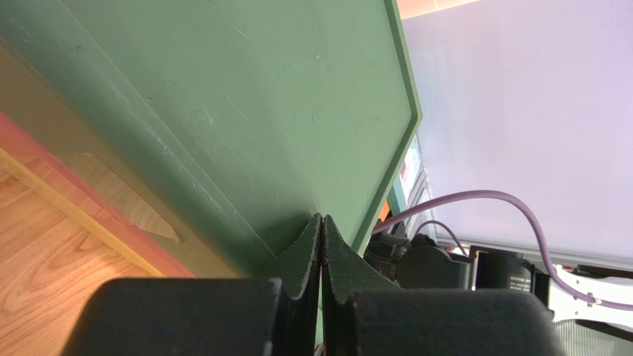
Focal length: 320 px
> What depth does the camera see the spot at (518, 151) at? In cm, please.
Approximately 72.4 centimeters
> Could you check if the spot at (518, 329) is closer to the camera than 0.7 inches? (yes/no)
No
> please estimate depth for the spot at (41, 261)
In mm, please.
Approximately 236 millimeters
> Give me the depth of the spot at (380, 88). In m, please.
Approximately 0.199 meters
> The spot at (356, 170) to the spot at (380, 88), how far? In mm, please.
Approximately 59 millimeters
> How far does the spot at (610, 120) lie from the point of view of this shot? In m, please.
Approximately 0.601 meters
